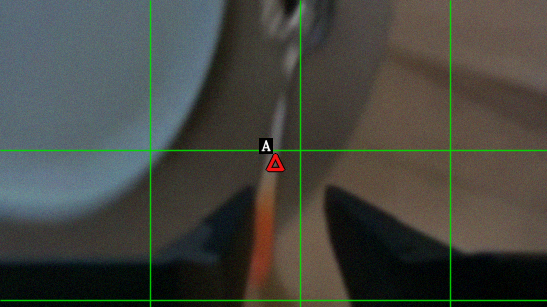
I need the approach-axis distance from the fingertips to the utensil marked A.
4.0 cm
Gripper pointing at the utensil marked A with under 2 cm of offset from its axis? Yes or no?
Yes
